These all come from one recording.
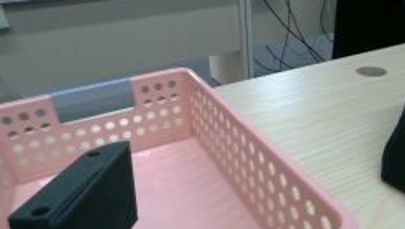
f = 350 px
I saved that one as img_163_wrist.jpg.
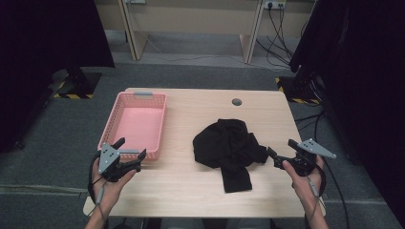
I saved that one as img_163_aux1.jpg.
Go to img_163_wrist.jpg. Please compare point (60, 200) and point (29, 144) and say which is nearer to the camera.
point (60, 200)
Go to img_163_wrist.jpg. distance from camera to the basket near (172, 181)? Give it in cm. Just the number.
34.6
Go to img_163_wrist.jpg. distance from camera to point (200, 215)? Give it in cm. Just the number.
29.6
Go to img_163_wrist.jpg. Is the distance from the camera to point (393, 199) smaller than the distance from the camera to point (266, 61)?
Yes.
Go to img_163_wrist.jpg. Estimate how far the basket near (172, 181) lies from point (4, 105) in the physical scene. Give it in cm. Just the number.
17.8
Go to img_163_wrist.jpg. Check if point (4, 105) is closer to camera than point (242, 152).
No.
